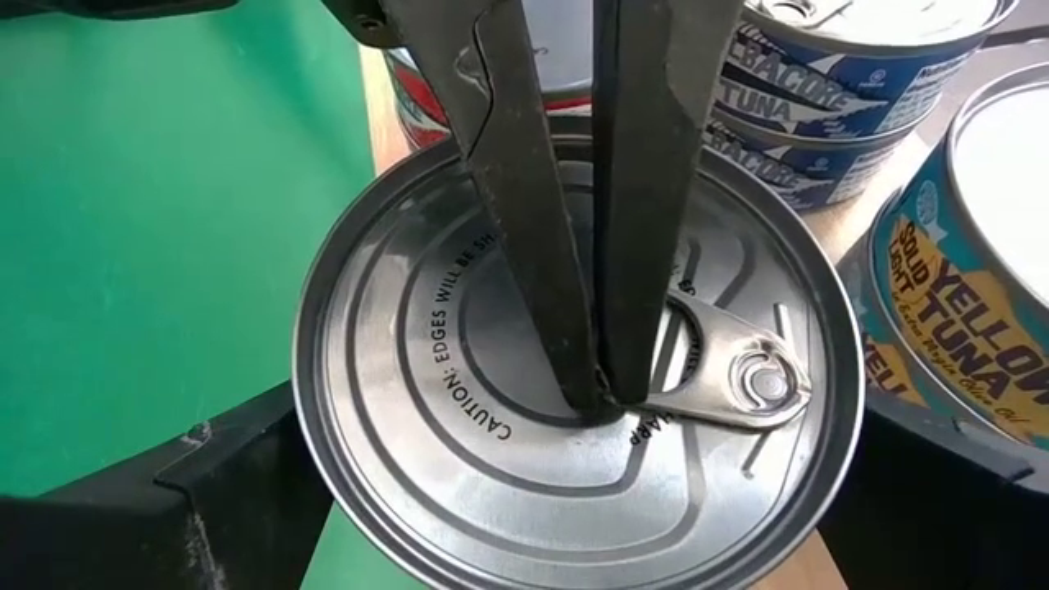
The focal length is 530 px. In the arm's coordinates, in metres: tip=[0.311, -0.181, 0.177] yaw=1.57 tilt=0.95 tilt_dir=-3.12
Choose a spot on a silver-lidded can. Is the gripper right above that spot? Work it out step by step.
Silver-lidded can: pixel (490, 408)
Spot straight below the gripper: (575, 386)
Offset right in the picture ≈ -0.015 m
Offset up in the picture ≈ -0.016 m
Picture right, in the arm's axes = (cos(yaw), sin(yaw)) = (cos(1.57), sin(1.57)) = (0.001, 1.000)
Picture up, in the arm's axes = (-sin(yaw), cos(yaw)) = (-1.000, 0.001)
Move = offset right × picture right + offset up × picture up = -0.015 × (0.001, 1.000) + (-0.016) × (-1.000, 0.001) = (0.016, -0.015) m
New position = tip + move = (0.311, -0.181) + (0.016, -0.015) = (0.327, -0.196) m
Length of the move = √(0.016² + (-0.015)²) = 0.022 m
Lined up (within 0.02 m)? 0.022 ≥ 0.02, so no
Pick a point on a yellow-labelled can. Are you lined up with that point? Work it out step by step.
Yellow-labelled can: pixel (967, 312)
Spot straight below the gripper: (575, 386)
Offset right in the picture ≈ 0.073 m
Offset up in the picture ≈ 0.006 m
Picture right, in the arm's axes = (cos(yaw), sin(yaw)) = (cos(1.57), sin(1.57)) = (0.001, 1.000)
Picture up, in the arm's axes = (-sin(yaw), cos(yaw)) = (-1.000, 0.001)
Move = offset right × picture right + offset up × picture up = 0.073 × (0.001, 1.000) + 0.006 × (-1.000, 0.001) = (-0.006, 0.073) m
New position = tip + move = (0.311, -0.181) + (-0.006, 0.073) = (0.305, -0.108) m
Length of the move = √((-0.006)² + 0.073²) = 0.073 m
Lined up (within 0.02 m)? 0.073 ≥ 0.02, so no
